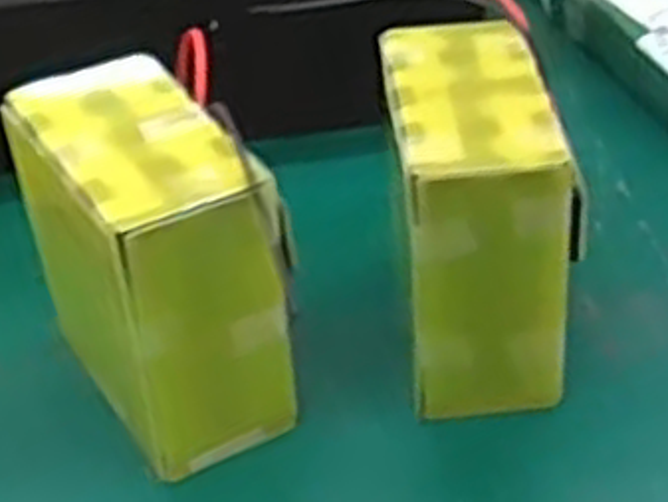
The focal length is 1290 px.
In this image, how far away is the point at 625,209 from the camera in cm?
76.3

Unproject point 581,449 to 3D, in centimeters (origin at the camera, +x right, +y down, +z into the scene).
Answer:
(12.4, 9.9, 64.1)

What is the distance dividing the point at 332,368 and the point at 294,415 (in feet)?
0.11

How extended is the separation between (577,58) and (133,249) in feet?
1.58

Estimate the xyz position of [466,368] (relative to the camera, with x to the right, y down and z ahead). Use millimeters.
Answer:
(63, 56, 614)

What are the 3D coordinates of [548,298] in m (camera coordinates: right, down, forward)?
(0.100, 0.022, 0.598)

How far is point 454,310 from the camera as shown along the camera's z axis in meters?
0.60

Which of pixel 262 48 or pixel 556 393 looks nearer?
pixel 556 393

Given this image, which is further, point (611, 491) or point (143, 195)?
point (611, 491)

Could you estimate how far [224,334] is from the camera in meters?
0.58

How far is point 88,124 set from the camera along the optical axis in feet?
1.98

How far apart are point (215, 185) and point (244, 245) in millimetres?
28

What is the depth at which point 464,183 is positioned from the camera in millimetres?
556

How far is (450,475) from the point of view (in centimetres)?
63.2

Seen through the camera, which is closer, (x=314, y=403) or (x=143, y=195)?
(x=143, y=195)

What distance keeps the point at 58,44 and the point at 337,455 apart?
0.35 m

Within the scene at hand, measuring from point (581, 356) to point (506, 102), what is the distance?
152 millimetres

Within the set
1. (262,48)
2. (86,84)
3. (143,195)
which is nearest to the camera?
(143,195)

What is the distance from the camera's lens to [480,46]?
64.6 cm

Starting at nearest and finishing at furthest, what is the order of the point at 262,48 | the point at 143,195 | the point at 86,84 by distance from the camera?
the point at 143,195 → the point at 86,84 → the point at 262,48

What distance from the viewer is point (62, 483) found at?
25.27 inches

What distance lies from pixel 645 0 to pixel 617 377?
0.33 meters

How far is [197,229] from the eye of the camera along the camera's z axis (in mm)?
545
